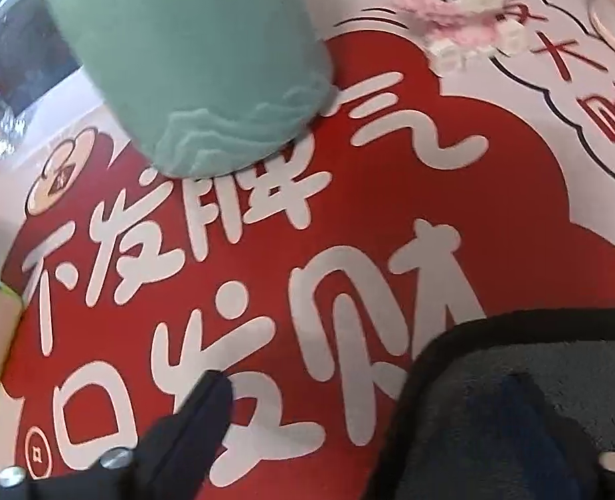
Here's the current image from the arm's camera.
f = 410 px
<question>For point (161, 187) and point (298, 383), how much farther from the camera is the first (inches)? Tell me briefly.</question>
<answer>2.7 inches behind.</answer>
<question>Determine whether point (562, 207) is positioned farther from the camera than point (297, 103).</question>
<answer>no</answer>
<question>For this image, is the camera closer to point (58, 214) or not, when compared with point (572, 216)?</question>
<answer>no</answer>
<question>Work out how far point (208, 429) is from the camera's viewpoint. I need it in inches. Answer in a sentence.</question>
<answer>It's about 3.7 inches away.</answer>
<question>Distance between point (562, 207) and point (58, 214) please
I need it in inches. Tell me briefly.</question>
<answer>Somewhere around 11.4 inches.</answer>
